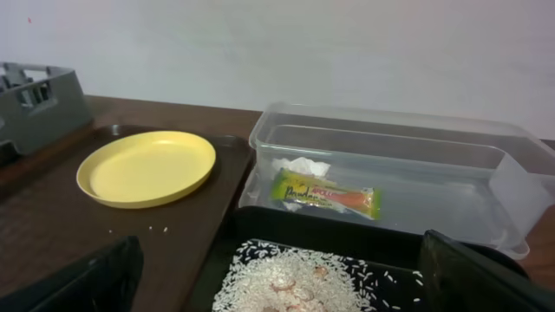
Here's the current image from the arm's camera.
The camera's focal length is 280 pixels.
The yellow plate located at (146, 166) sits 0.38 m from the gripper's fingertips.
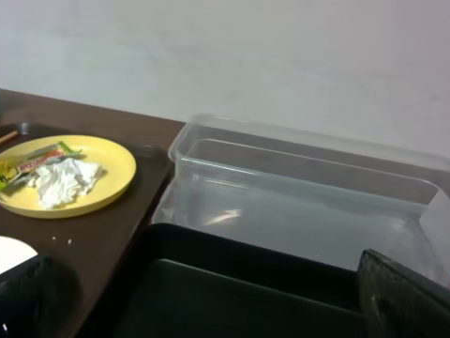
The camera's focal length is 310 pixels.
The black tray located at (241, 291) sits 0.21 m from the gripper's fingertips.
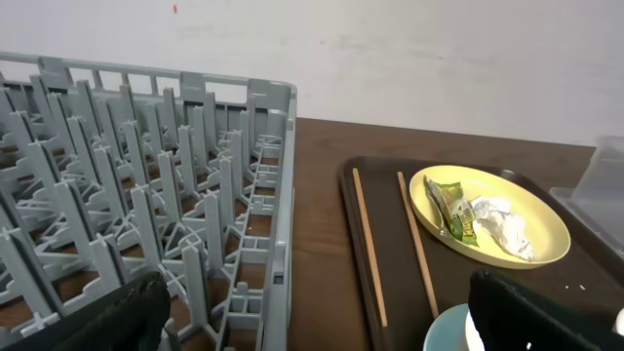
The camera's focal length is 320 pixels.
The wrapper located at (450, 205) sits 0.34 m from the gripper's fingertips.
